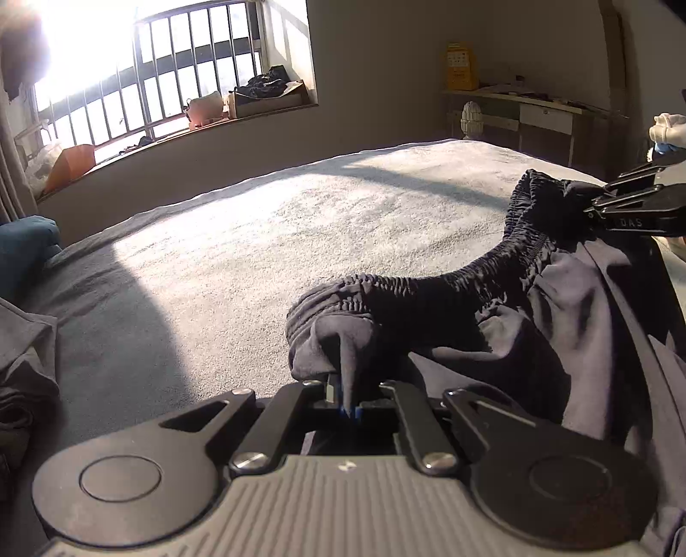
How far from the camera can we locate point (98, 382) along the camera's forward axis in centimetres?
23.6

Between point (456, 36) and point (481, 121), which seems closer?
point (481, 121)

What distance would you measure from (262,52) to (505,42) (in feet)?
5.145

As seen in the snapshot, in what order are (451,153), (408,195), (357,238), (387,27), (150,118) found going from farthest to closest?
(150,118), (387,27), (451,153), (408,195), (357,238)

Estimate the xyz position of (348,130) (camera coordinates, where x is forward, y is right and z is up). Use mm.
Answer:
(1405, 17, 776)

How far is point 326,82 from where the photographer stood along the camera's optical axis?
1.272 m

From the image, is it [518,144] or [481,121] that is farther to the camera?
[518,144]

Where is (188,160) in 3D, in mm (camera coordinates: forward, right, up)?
(1207, -684, 581)

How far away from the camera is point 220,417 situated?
0.075 m

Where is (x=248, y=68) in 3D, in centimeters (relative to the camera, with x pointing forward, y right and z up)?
(170.9, -64.5, 150.8)

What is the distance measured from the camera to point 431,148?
792 mm

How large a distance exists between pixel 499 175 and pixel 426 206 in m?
0.259

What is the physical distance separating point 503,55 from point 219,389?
2.138 m

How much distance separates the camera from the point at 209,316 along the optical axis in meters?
0.301

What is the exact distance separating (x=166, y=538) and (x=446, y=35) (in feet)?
6.468

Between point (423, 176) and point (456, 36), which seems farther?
point (456, 36)

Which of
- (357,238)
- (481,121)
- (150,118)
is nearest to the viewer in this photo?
(357,238)

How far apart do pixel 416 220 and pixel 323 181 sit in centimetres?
26.8

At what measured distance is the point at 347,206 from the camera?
494 millimetres

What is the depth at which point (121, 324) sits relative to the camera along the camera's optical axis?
0.307 metres

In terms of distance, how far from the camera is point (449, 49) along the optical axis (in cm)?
126.5

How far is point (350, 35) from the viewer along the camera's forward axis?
1.169 meters

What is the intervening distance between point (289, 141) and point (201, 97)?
71.2 cm
